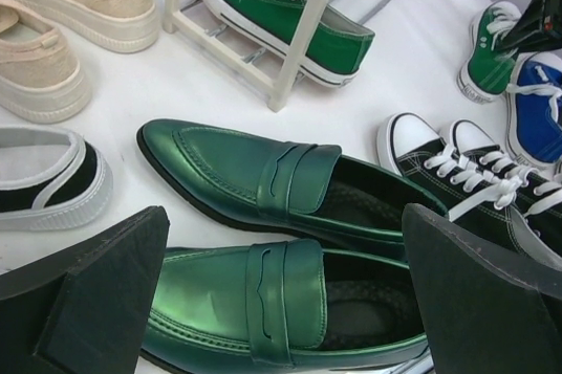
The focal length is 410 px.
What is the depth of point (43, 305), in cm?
7.5
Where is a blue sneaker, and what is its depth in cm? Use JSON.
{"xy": [546, 112], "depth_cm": 54.3}
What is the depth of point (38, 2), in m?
0.454
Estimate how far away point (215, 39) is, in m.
0.491
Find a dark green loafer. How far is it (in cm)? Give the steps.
Location: (258, 311)
Endpoints: (277, 243), (285, 373)
Size in the image = √((285 − 277)² + (373 − 243)²) = 130 px
Real size ≈ 9.6 cm
Depth = focal length × real size / size in the image = 410 × 9.6 / 130 = 30.3 cm
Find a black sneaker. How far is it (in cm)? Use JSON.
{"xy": [477, 198], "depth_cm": 42.1}
